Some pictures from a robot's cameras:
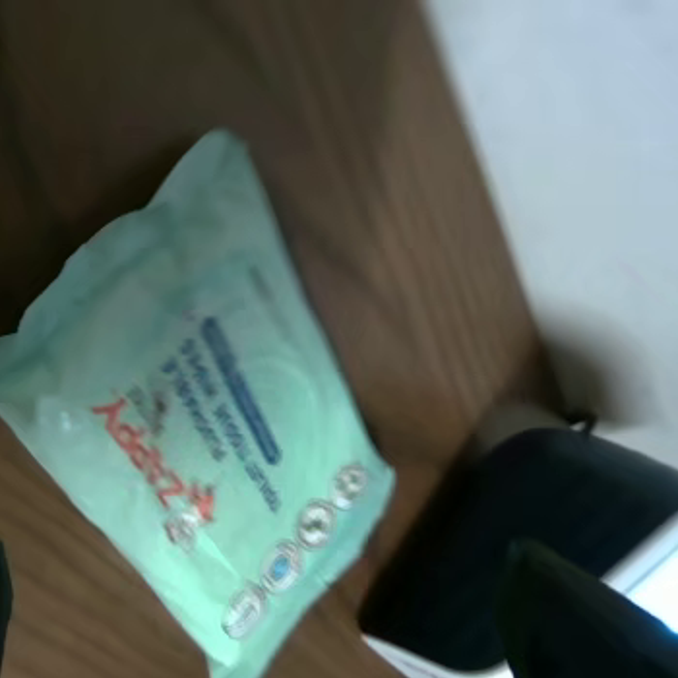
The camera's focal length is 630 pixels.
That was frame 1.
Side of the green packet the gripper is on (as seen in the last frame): right
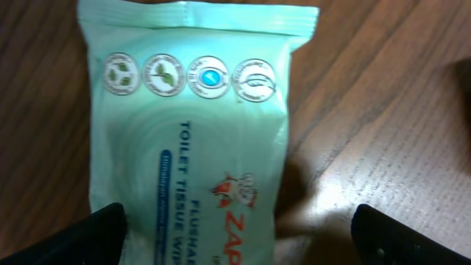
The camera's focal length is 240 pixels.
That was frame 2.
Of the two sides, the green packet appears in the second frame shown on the left.
